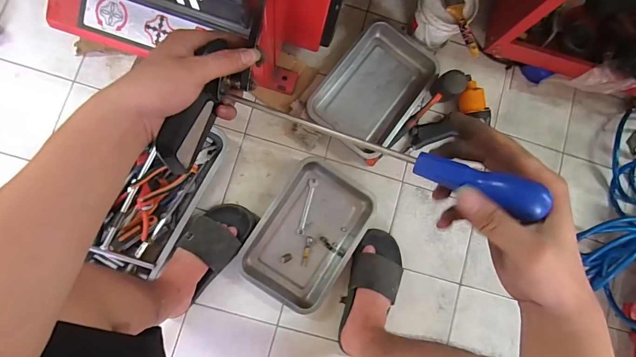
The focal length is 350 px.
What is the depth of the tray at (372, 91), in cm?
85.8
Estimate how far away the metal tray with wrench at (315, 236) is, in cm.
80.3
